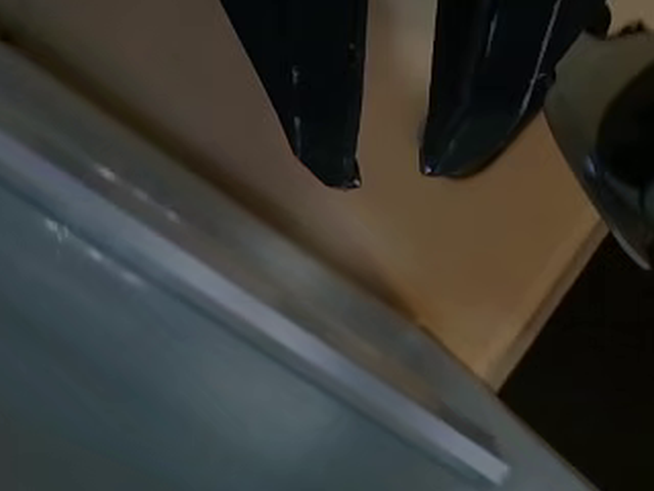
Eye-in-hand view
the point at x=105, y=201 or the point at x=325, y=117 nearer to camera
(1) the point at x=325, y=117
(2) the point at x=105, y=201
(1) the point at x=325, y=117
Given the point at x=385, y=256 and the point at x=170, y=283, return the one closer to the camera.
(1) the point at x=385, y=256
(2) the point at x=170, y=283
(2) the point at x=170, y=283
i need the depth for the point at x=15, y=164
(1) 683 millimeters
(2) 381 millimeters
(2) 381 millimeters
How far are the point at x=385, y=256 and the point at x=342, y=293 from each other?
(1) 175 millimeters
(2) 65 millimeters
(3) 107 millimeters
(3) 107 millimeters
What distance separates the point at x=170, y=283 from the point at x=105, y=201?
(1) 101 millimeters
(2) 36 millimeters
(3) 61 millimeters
(3) 61 millimeters
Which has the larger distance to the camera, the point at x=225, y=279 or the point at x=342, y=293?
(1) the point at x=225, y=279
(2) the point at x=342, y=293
(2) the point at x=342, y=293
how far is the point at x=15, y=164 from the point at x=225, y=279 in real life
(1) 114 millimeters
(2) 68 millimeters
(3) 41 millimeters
(1) 114 millimeters
